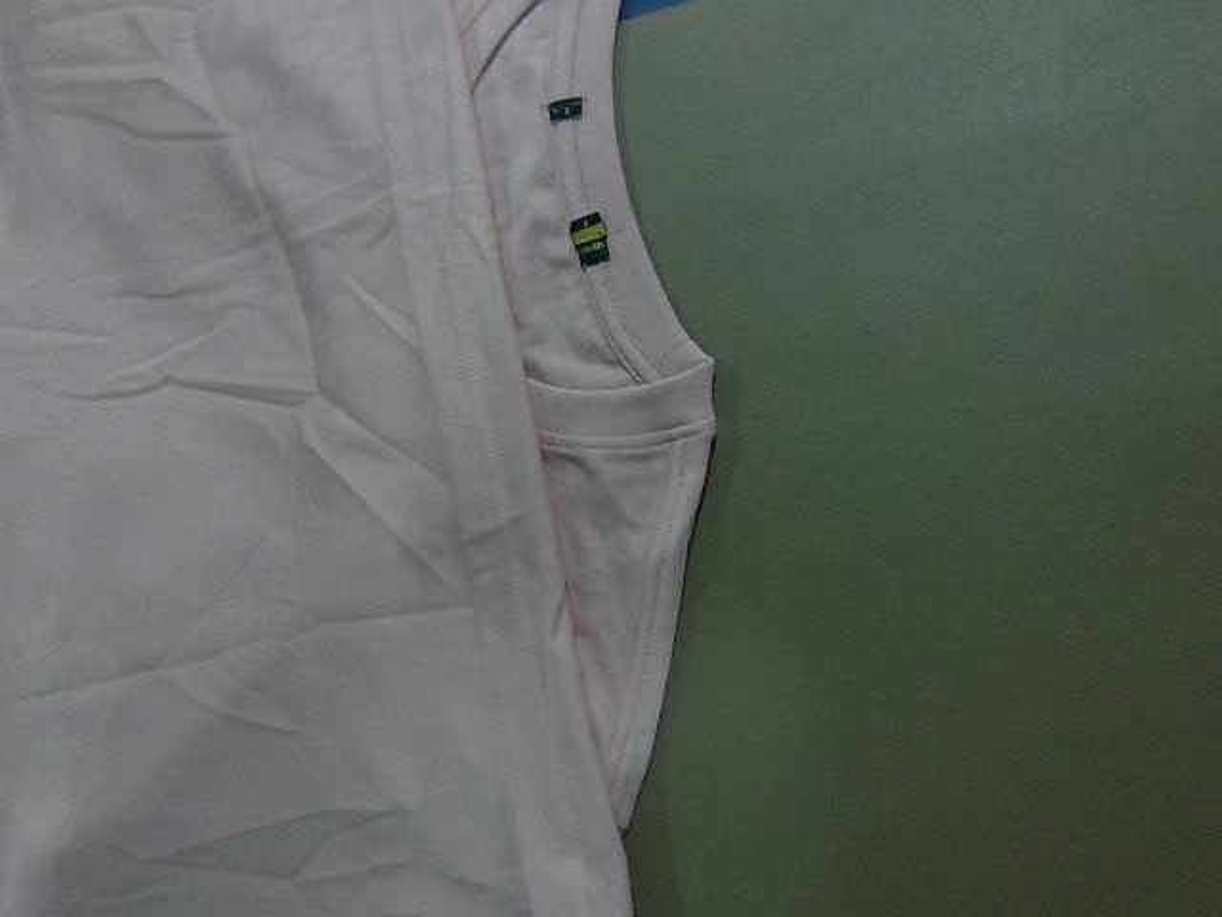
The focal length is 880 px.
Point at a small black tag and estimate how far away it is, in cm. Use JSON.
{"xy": [587, 230], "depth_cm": 31.0}
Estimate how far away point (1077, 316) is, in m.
0.259
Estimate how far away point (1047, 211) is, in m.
0.264
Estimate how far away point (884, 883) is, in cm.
25.9
